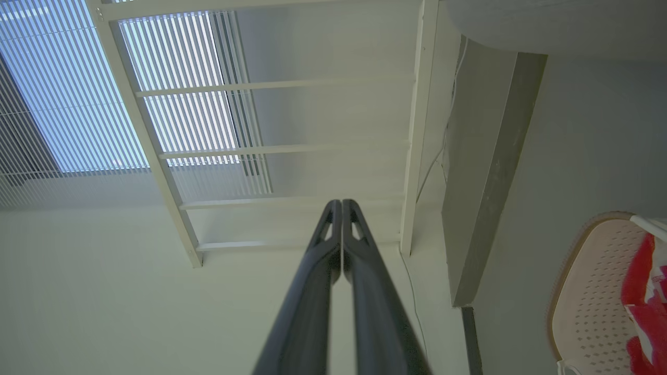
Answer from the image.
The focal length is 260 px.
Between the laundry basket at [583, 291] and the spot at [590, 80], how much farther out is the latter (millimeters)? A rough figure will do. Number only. 66
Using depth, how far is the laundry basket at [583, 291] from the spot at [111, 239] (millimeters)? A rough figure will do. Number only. 1569
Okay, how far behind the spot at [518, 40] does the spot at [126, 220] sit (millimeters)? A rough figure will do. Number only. 898
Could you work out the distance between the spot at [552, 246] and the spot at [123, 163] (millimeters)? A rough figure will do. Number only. 1582
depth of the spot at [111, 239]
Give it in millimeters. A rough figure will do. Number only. 1109
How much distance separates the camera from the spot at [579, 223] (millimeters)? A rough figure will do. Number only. 492
